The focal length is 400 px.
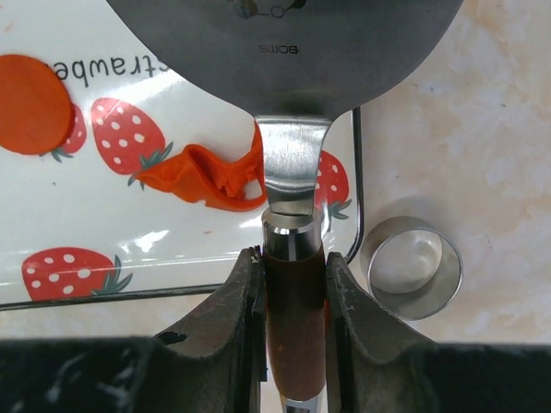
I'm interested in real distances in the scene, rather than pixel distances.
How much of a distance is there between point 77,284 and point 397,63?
0.957 feet

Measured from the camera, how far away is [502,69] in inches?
10.46

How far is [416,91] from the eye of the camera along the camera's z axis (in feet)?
0.890

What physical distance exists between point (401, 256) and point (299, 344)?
0.191 m

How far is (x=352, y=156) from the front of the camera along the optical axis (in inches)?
10.99

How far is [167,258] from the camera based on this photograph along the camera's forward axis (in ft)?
1.009

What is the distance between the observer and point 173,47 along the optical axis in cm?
10.8

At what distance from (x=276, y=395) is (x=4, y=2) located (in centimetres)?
34.6

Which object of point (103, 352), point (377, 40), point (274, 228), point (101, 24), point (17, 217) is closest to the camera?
point (103, 352)

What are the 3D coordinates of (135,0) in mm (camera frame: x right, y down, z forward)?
(-34, -50, 100)

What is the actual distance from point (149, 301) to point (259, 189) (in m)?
0.127

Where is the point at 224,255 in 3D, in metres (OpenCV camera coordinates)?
(-0.037, 0.037, 0.305)

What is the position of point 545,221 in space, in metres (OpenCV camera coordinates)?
(0.213, 0.012, 0.295)

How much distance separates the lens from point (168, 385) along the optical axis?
46 mm

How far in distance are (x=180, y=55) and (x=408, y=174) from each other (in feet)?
0.715

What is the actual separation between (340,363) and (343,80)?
72 millimetres

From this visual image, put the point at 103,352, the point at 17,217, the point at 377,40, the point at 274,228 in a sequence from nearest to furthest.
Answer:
the point at 103,352
the point at 377,40
the point at 274,228
the point at 17,217

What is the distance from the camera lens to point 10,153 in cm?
28.9

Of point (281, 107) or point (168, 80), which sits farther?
point (168, 80)

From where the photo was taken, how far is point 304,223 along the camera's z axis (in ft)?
0.403

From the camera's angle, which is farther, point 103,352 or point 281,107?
point 281,107

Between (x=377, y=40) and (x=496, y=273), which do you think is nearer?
(x=377, y=40)

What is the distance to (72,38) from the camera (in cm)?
26.7
